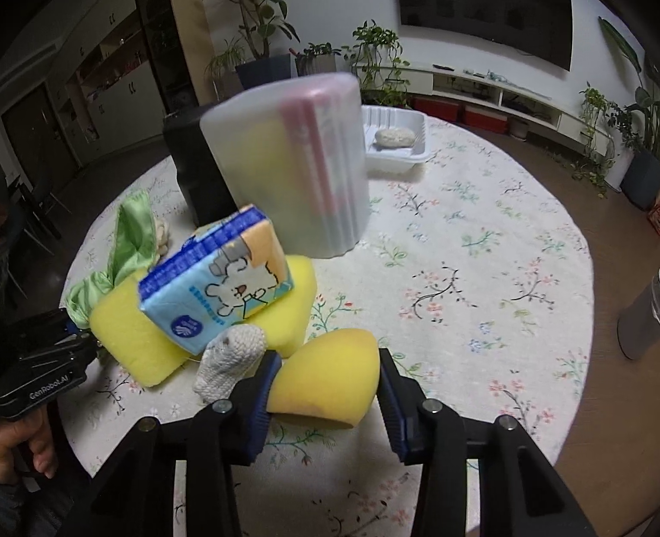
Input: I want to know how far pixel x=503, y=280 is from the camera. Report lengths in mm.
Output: 176 mm.
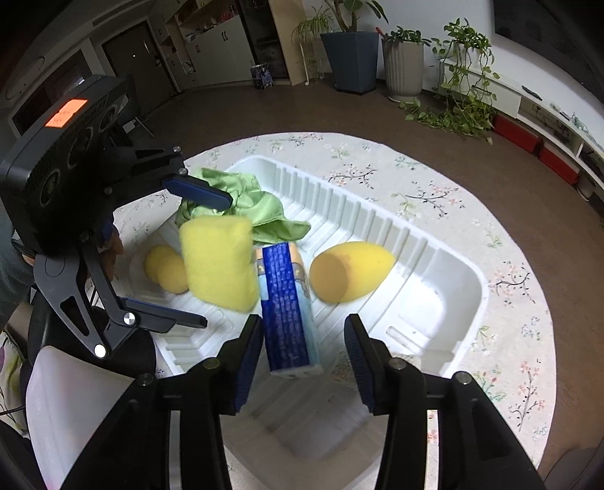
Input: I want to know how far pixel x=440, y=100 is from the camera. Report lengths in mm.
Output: 1121 mm.
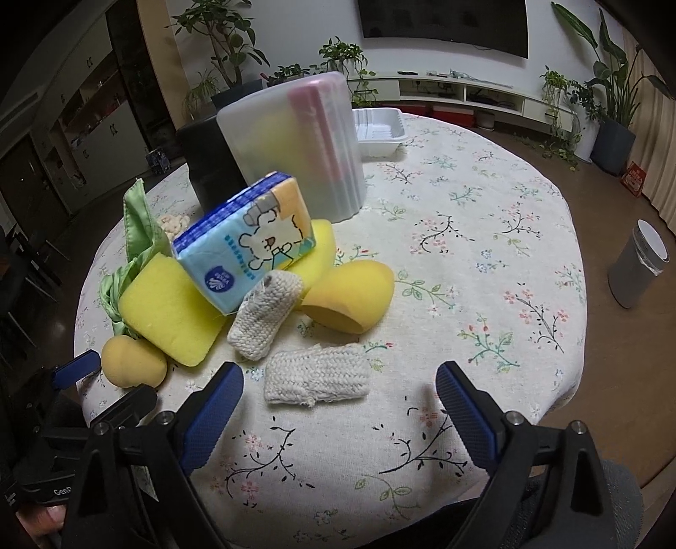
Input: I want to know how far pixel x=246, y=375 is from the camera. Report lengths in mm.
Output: 145 mm.
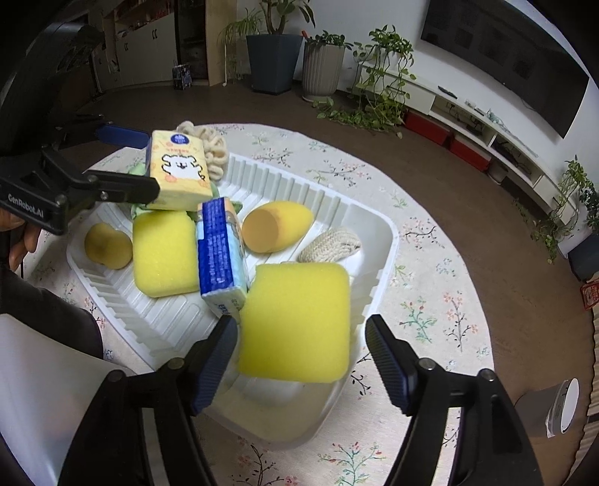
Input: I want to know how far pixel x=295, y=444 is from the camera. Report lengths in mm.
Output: 96 mm.
